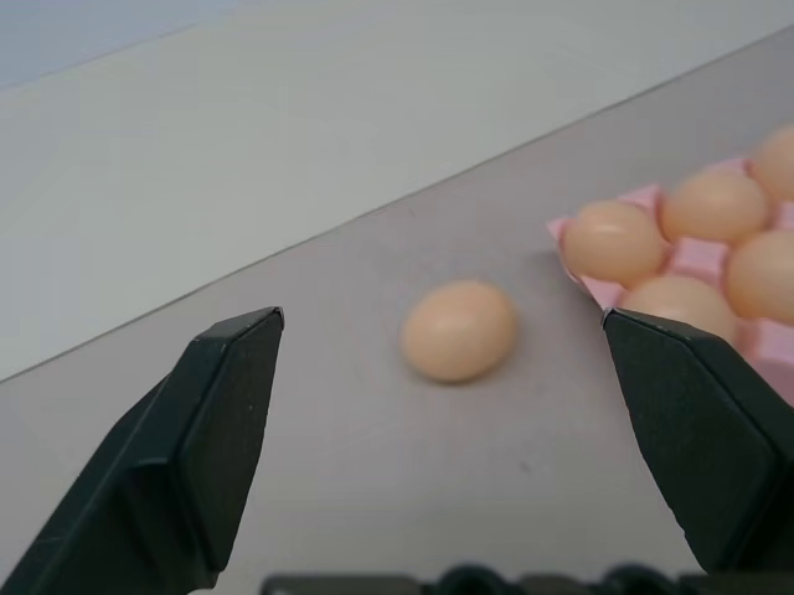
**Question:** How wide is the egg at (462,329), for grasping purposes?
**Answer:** roughly 4.6 centimetres

